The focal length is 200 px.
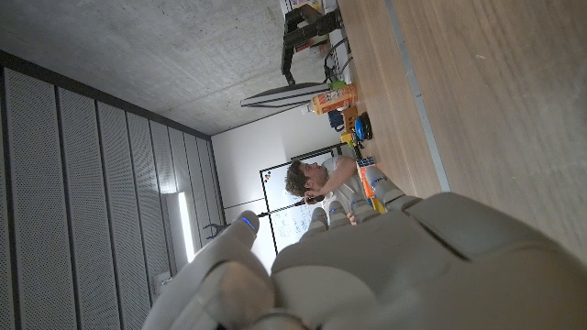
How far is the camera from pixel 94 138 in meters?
1.312

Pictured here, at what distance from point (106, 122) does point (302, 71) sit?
1.487 m

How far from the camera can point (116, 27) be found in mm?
1035

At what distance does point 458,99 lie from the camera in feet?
0.607

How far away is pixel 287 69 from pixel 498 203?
1022 millimetres

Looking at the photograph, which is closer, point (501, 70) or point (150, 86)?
point (501, 70)

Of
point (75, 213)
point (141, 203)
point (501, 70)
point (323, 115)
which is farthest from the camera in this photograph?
point (323, 115)

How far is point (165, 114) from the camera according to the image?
1.886 metres

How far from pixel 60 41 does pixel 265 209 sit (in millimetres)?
1855

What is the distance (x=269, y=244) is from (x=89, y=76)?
194.0 centimetres

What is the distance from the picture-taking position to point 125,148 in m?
1.493

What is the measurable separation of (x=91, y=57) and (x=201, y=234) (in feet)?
4.762

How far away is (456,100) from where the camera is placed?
18.7 centimetres

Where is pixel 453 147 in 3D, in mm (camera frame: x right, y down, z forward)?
(165, -27, 211)

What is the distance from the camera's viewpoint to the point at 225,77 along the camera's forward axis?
5.250 feet

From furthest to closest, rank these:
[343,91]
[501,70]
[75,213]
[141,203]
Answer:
[141,203] > [75,213] > [343,91] > [501,70]

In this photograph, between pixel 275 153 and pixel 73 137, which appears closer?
pixel 73 137

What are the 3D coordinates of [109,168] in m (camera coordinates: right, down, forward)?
(-1.233, -0.043, 1.356)

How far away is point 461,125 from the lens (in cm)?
18.9

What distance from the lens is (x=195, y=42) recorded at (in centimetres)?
123.5

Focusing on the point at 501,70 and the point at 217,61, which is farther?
the point at 217,61

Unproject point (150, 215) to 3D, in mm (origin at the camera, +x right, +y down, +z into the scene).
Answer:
(-1097, 286, 1553)

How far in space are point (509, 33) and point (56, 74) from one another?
1.936 meters
